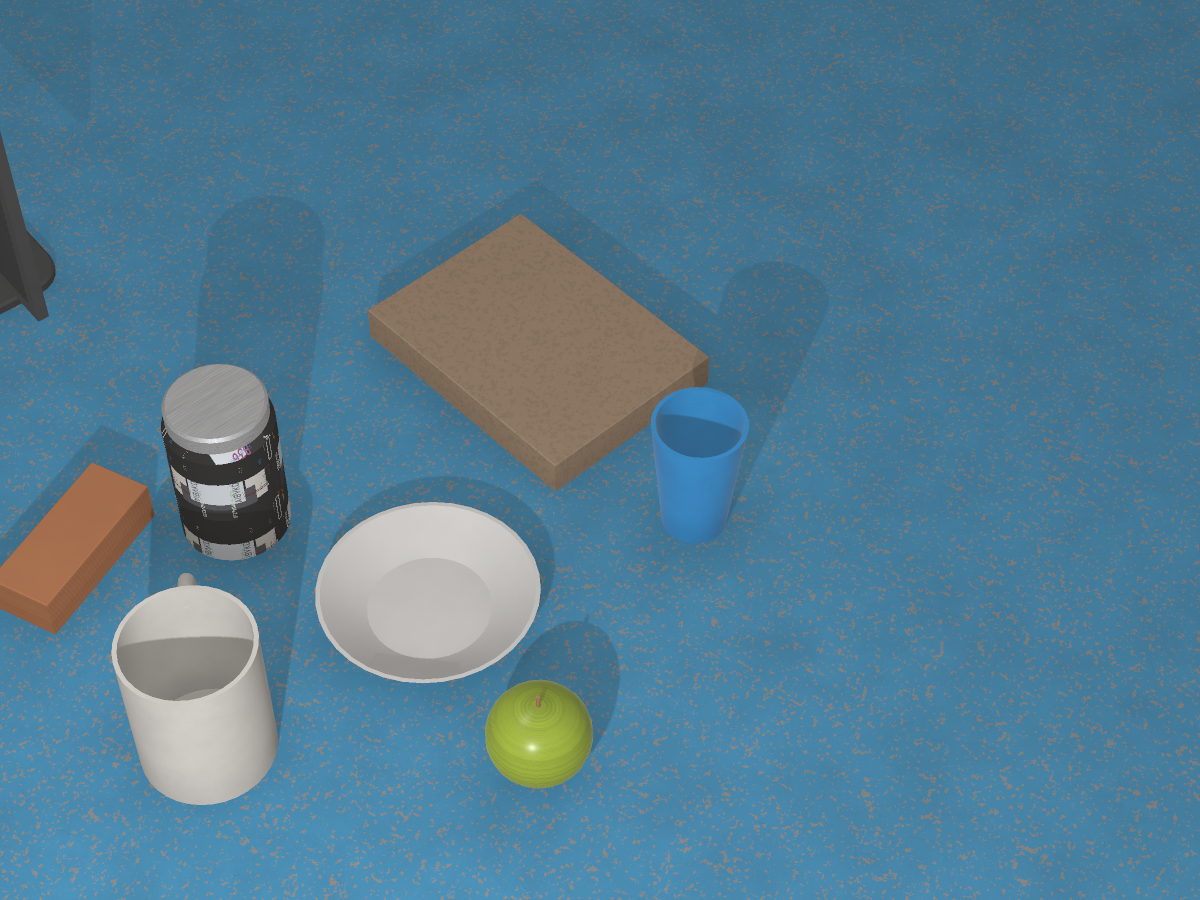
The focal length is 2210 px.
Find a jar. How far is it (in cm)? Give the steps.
Position in the image: (225, 461)
Edge pixels: (206, 366), (248, 557)
Size in the image = √((248 − 206)² + (557 − 366)²) = 196 px
Physical size ≈ 13.7 cm
Depth = focal length × physical size / size in the image = 2210 × 13.7 / 196 = 154.5 cm
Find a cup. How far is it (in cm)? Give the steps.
Position in the image: (694, 480)
Edge pixels: (700, 387), (700, 542)
Size in the image = 542 − 387 = 155 px
Physical size ≈ 11.0 cm
Depth = focal length × physical size / size in the image = 2210 × 11.0 / 155 = 156.8 cm
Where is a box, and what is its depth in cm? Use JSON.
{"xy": [537, 349], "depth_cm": 160.4}
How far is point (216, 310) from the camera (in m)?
1.667
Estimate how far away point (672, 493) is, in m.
1.486
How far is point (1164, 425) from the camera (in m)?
1.600
